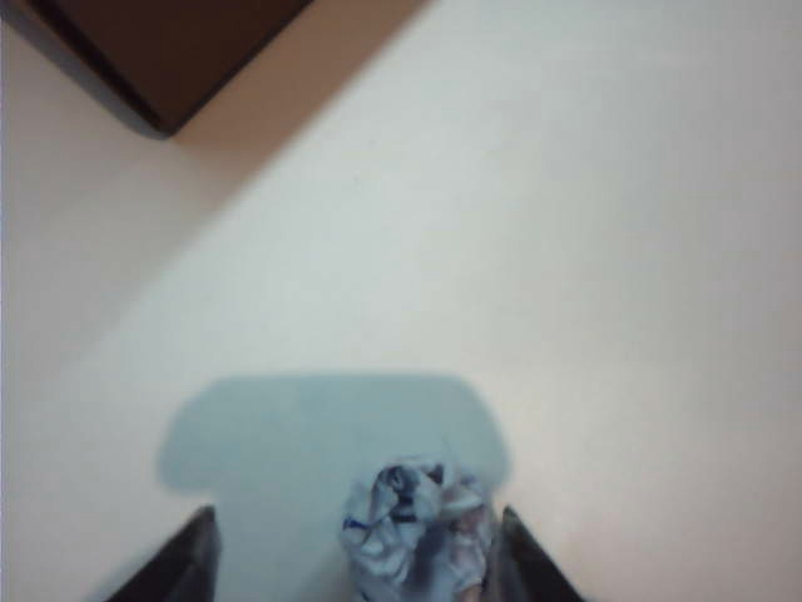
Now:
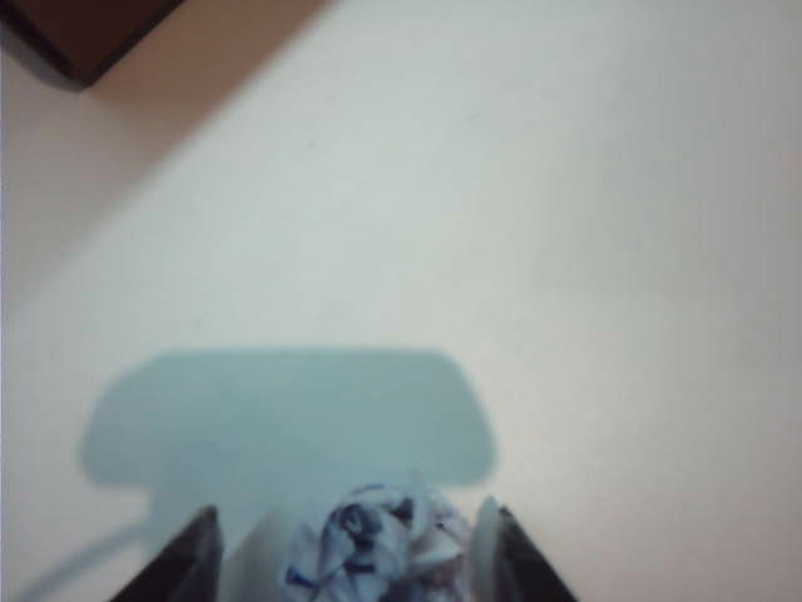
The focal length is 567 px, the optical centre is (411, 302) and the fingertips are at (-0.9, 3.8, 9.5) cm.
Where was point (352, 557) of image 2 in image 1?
[396, 507]
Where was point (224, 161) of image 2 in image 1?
[284, 196]
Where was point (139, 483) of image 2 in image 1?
[207, 488]
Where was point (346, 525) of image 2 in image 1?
[391, 482]
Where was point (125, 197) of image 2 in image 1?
[202, 228]
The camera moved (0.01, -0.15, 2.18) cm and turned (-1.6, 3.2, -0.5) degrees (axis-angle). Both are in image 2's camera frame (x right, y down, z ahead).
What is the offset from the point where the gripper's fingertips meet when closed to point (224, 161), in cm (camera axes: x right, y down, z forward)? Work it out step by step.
Match in image 1: (284, 196)
Lens distortion: small
Without the rotation = (284, 196) rotated by (1.6, -3.2, 0.5) degrees = (250, 177)
Shift in x = 250 - 224 = 26 px
Pixels from centre = 250 - 411 = -161 px
Depth = (focal length · move right - pixels from centre · move ahead) / shift = (567 · 0.01 - (-161) · 2.18) / 26 = (5.67 - (-350.98)) / 26 = 356.65 / 26 = 13.7 cm
Right of the camera = (x - centre x) · depth / focal length = (224 - 411) · 13.7 / 567 = -4.5 cm
Down from the camera = (y - centre y) · depth / focal length = (161 - 302) · 13.7 / 567 = -3.4 cm
From the fingertips = (right, down, depth) - fingertips = (-4.5, -3.4, 13.7) - (-0.9, 3.8, 9.5) = (-3.6, -7.2, 4.2) cm
Between the fingers? no
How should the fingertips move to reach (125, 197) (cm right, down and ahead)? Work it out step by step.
Match in image 1: (202, 228)
Lens distortion: small
Without the rotation = (202, 228) rotated by (1.6, -3.2, 0.5) degrees = (165, 208)
Shift in x = 165 - 125 = 40 px
Pixels from centre = 165 - 411 = -246 px
Depth = (focal length · move right - pixels from centre · move ahead) / shift = (567 · 0.01 - (-246) · 2.18) / 40 = (5.67 - (-536.28)) / 40 = 541.95 / 40 = 13.5 cm
Right of the camera = (x - centre x) · depth / focal length = (125 - 411) · 13.5 / 567 = -6.8 cm
Down from the camera = (y - centre y) · depth / focal length = (197 - 302) · 13.5 / 567 = -2.5 cm
From the fingertips = (right, down, depth) - fingertips = (-6.8, -2.5, 13.5) - (-0.9, 3.8, 9.5) = (-5.9, -6.3, 4.0) cm
Between the fingers? no
